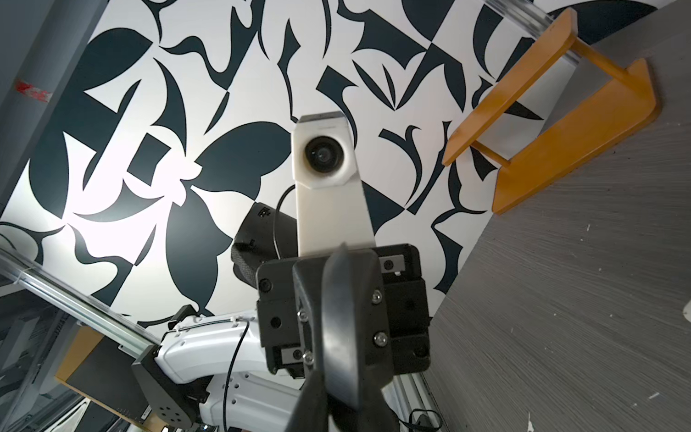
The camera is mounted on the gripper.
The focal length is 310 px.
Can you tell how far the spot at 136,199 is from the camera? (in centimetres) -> ~67.2 centimetres
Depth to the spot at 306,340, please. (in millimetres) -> ~159 millimetres
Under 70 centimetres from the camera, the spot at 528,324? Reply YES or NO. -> YES
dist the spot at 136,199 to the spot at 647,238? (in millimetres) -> ~855 millimetres
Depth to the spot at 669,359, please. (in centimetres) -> ~26.4 centimetres
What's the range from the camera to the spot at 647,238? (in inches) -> ~13.0 inches
